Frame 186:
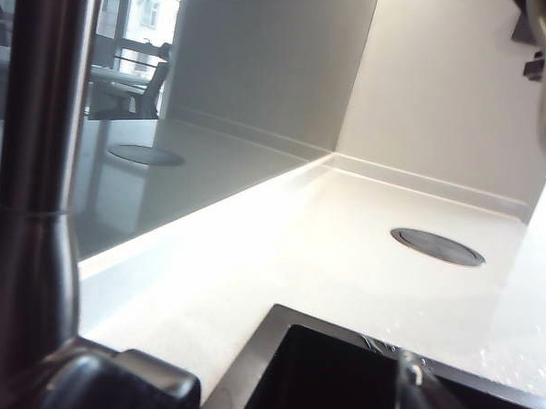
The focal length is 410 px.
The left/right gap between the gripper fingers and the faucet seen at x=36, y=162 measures 7.5 cm to the left.
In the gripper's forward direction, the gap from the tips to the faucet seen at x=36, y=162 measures 6.5 cm.
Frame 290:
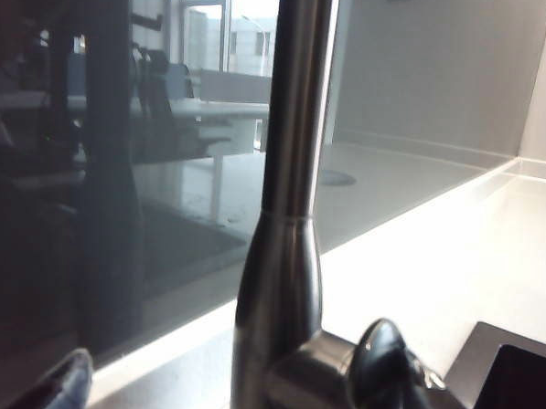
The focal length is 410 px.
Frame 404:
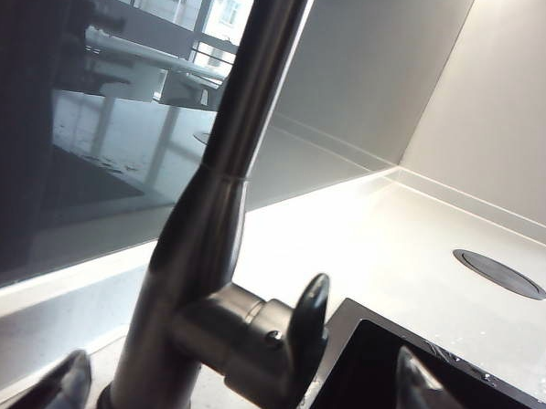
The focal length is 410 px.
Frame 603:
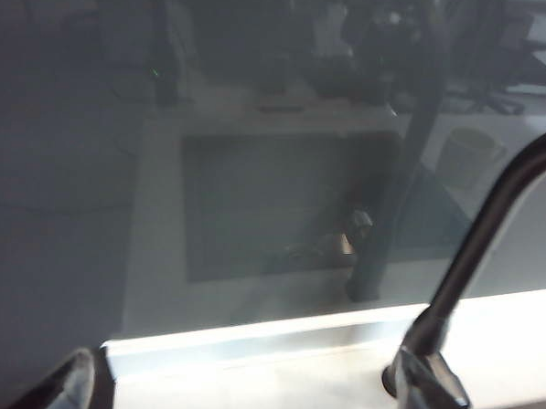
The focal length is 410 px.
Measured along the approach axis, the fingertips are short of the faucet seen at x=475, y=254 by 21.3 cm.
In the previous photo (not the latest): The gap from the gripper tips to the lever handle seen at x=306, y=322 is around 2.9 cm.
